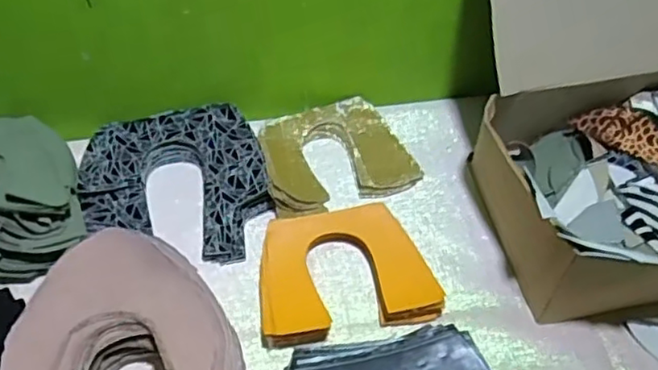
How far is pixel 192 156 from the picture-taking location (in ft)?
2.26

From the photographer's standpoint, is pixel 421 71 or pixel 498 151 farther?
pixel 421 71

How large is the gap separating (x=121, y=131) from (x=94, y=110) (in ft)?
0.16

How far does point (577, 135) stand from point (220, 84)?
0.38 meters

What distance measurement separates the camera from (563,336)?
57.2 centimetres

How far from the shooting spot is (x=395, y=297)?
571 millimetres

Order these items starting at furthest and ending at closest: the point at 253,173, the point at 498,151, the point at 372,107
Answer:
the point at 372,107 > the point at 253,173 > the point at 498,151

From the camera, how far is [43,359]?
49.1cm

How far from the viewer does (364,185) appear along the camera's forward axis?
0.68m

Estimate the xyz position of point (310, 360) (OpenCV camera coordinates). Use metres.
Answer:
(-0.015, 0.143, 0.517)

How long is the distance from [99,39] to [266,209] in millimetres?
234

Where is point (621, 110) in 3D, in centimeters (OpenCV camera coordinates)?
(29.1, -7.4, 65.3)

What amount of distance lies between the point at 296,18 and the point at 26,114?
0.31m

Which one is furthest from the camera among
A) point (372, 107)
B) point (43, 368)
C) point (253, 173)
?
point (372, 107)

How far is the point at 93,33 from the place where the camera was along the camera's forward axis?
2.033ft

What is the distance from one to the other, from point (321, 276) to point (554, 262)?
0.686 ft

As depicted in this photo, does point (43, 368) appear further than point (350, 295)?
No

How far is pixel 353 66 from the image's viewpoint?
2.365ft

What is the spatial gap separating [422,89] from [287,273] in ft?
0.96

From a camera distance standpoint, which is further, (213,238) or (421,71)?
(421,71)

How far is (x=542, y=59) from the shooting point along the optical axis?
24.04 inches

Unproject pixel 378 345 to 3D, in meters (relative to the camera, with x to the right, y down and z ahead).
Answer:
(0.041, 0.133, 0.530)

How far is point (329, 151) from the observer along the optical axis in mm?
701
